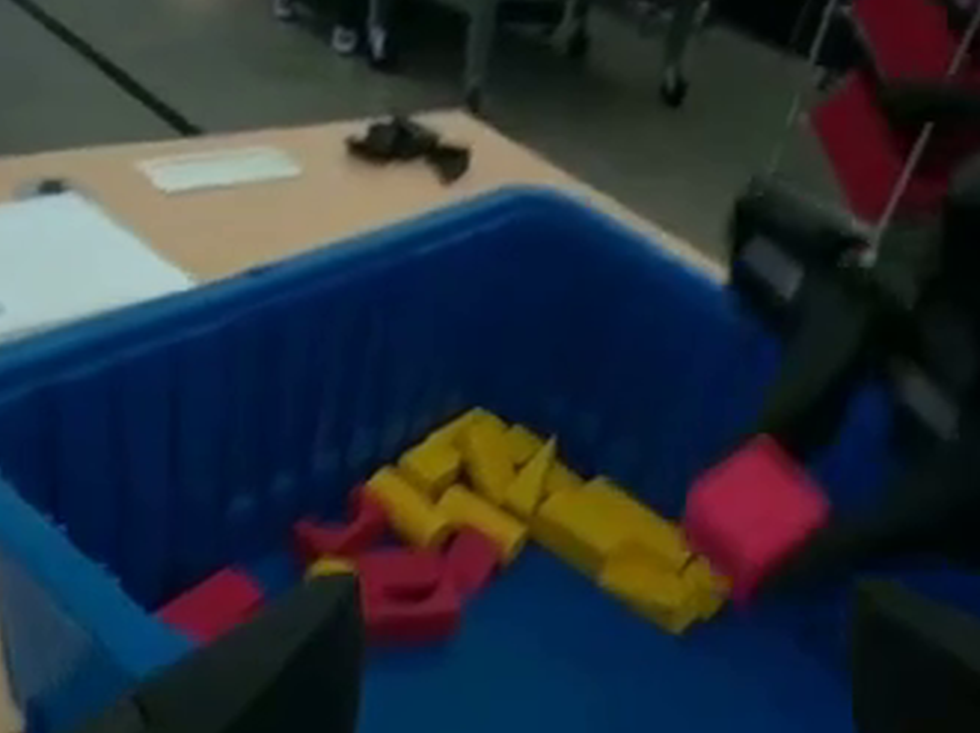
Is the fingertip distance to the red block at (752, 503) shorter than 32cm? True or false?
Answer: True
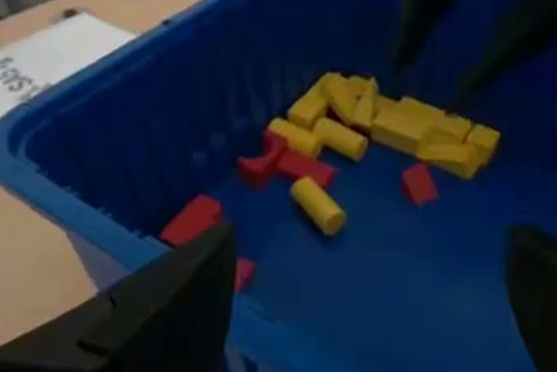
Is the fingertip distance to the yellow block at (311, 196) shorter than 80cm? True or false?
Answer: True
